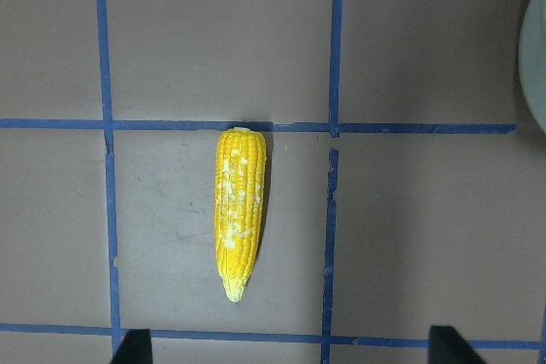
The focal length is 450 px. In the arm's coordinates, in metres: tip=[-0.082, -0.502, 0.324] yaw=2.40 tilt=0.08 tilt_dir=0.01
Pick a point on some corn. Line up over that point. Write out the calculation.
Corn: pixel (241, 154)
Spot straight below the gripper: (280, 180)
Offset right in the image ≈ -0.037 m
Offset up in the image ≈ 0.035 m
Image right, in the arm's axes = (cos(yaw), sin(yaw)) = (cos(2.40), sin(2.40)) = (-0.737, 0.675)
Image up, in the arm's axes = (-sin(yaw), cos(yaw)) = (-0.675, -0.737)
Move = offset right · image right + offset up · image up = -0.037 · (-0.737, 0.675) + 0.035 · (-0.675, -0.737) = (0.004, -0.051) m
Target = tip + move = (-0.082, -0.502) + (0.004, -0.051) = (-0.078, -0.553) m
Distance to move = √(0.004² + (-0.051)²) = 0.051 m
Lined up to begin with (within 0.02 m)? 0.051 ≥ 0.02, so no
